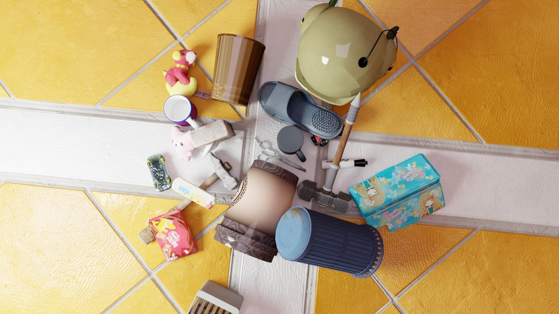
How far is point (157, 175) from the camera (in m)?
1.093
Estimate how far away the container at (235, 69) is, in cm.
108.1
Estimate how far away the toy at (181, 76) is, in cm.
111.6
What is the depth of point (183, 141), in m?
1.074
